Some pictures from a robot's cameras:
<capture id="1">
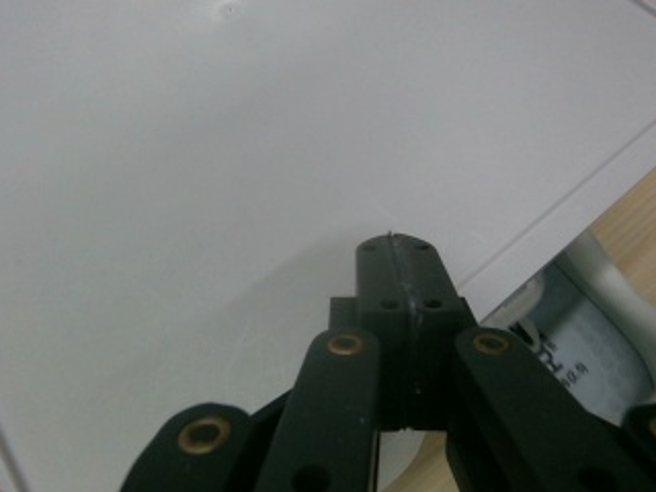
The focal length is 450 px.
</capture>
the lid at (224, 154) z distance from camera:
140 mm.
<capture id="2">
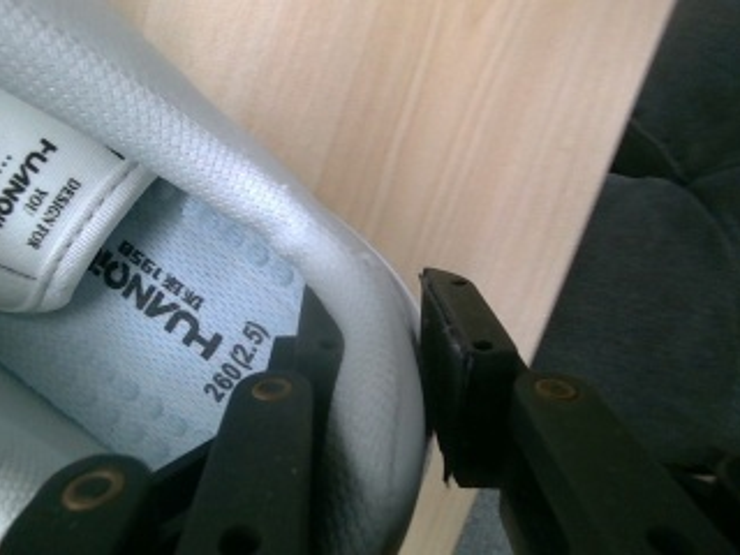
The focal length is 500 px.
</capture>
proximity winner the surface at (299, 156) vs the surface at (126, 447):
The surface at (126, 447).
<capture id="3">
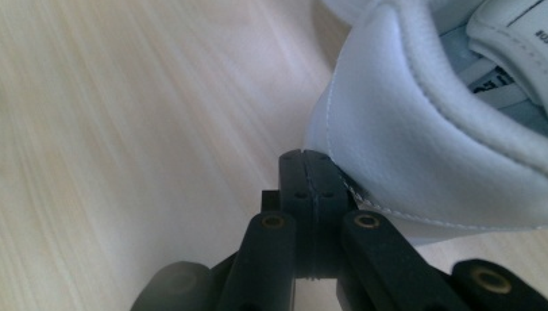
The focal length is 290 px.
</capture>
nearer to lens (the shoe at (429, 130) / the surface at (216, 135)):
The shoe at (429, 130).
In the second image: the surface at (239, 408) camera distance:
66 mm.
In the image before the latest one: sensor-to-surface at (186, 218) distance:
139 mm.
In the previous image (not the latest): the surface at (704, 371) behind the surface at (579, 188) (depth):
95 mm.
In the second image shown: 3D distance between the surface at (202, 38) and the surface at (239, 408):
172 mm.
